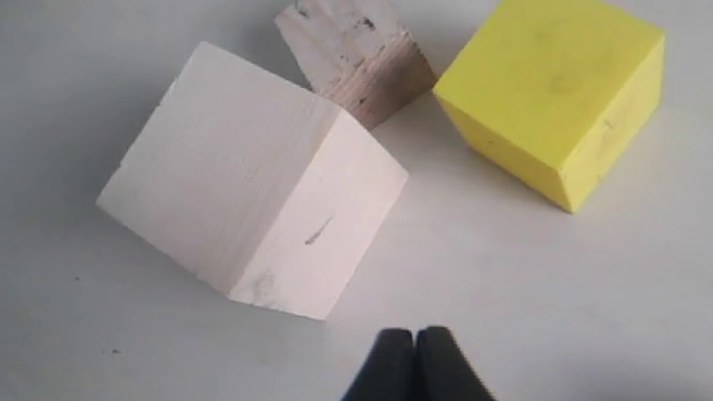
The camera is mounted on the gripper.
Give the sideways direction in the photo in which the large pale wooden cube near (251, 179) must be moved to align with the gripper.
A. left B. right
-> B.
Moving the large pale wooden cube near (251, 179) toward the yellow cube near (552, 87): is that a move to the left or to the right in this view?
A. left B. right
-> B.
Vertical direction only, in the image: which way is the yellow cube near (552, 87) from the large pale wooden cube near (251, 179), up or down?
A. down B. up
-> B.
